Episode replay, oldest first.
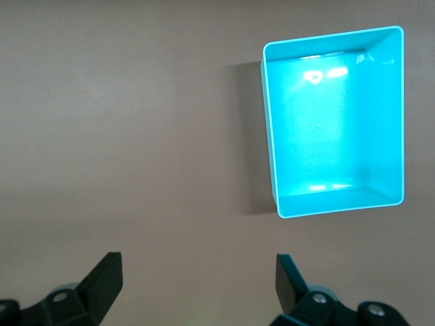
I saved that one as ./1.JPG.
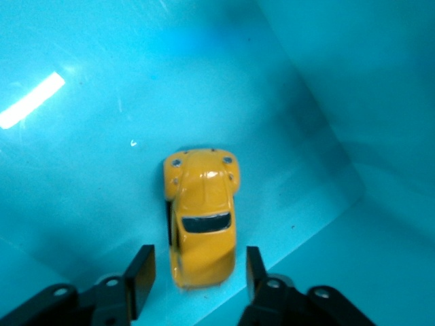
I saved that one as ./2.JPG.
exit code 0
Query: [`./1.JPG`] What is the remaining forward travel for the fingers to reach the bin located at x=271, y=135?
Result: 13.5 inches.
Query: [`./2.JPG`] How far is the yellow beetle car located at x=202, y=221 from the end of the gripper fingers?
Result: 1.1 inches.
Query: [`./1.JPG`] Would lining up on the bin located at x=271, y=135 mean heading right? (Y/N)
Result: Y.
